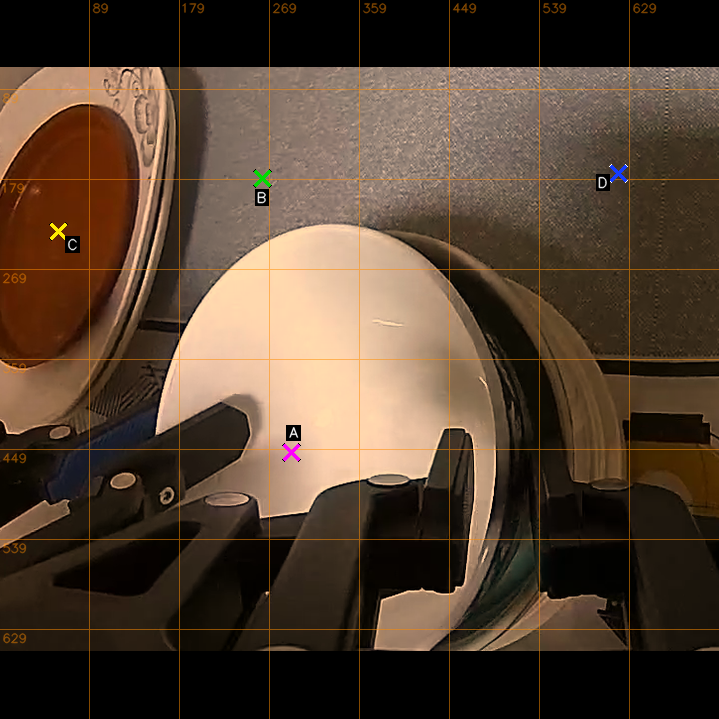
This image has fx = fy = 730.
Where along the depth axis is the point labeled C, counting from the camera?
I'd say 402 mm.
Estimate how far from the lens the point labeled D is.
Depth: 250 mm.
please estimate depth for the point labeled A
Approximately 193 mm.
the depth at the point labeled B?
Around 344 mm.
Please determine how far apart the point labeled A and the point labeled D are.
approx 154 mm
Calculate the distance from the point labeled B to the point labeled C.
I get 143 mm.
